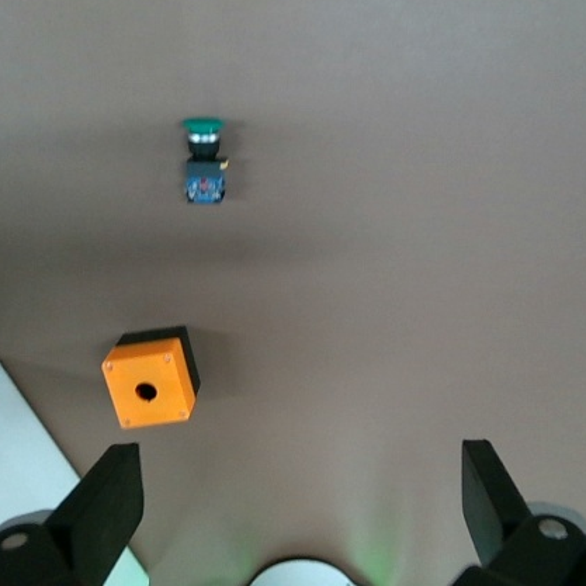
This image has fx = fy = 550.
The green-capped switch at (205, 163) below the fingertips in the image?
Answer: no
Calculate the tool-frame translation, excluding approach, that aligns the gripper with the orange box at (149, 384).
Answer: left 181mm; down 124mm
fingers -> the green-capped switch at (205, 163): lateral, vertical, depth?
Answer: left 110mm; up 101mm; forward 365mm
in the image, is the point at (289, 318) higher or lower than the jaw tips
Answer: higher
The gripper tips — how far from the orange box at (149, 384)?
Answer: about 445mm
